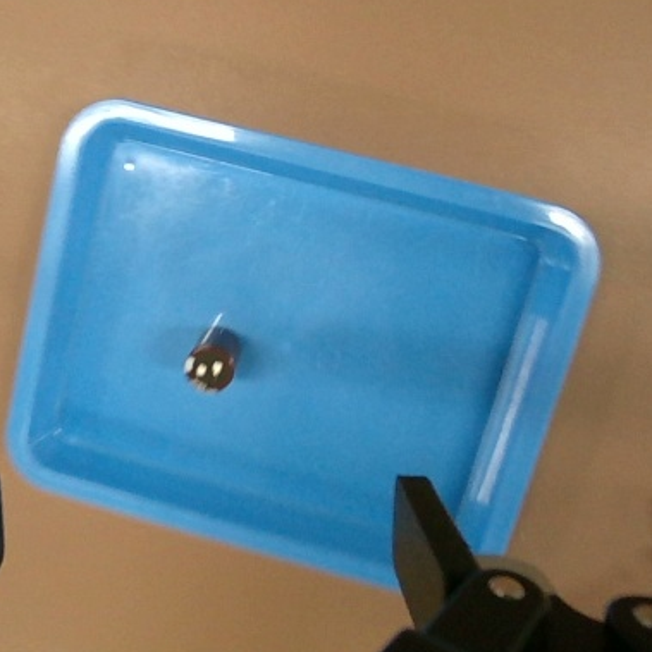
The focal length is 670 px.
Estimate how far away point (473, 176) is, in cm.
41.8
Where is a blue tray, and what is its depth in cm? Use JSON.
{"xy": [372, 358], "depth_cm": 44.1}
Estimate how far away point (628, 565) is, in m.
0.447
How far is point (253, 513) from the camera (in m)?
0.448
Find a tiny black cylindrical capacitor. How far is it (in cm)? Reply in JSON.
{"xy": [212, 362], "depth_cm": 40.2}
